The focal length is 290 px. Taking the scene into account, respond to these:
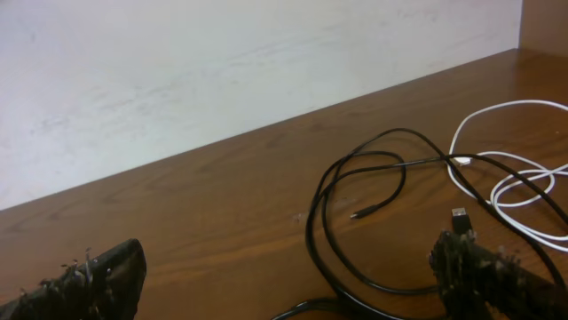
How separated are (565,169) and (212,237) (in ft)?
1.32

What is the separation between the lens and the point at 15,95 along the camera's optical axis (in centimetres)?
53.9

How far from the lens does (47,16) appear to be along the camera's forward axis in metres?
0.49

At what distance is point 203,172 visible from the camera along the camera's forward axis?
0.52 meters

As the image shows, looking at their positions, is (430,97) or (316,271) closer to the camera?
(316,271)

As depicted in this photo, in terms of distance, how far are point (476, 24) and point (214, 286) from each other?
66.5 centimetres

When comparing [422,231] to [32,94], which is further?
[32,94]

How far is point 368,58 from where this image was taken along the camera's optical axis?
1.889 ft

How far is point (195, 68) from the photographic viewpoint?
547mm

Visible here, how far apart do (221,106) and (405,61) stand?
1.269ft

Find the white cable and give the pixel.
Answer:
[506, 178]

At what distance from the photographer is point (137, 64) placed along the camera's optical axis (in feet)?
1.75

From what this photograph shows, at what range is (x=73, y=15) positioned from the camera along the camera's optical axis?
1.601 ft

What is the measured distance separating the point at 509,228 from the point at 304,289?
198 millimetres

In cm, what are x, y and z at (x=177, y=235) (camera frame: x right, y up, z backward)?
(-14.2, -10.4, -39.0)

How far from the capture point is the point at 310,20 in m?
0.53

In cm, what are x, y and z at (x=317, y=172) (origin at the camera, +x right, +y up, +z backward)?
(5.2, -2.1, -42.2)
